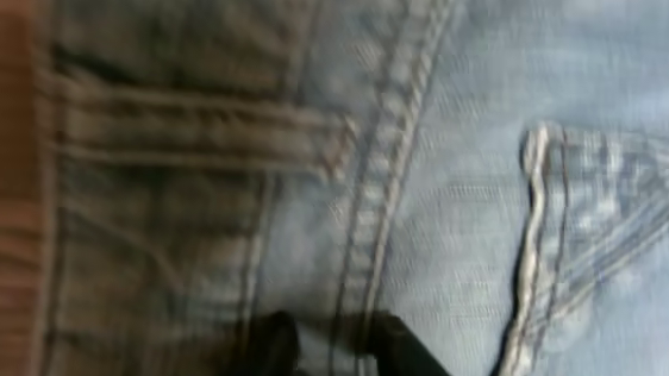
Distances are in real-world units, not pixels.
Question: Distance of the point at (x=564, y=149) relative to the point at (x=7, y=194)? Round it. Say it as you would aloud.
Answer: Six inches.

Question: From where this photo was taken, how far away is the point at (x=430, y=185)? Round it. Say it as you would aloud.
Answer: Four inches.

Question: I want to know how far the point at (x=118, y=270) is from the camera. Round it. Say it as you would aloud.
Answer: Four inches.

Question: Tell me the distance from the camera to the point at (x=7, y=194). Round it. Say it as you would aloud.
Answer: Four inches.

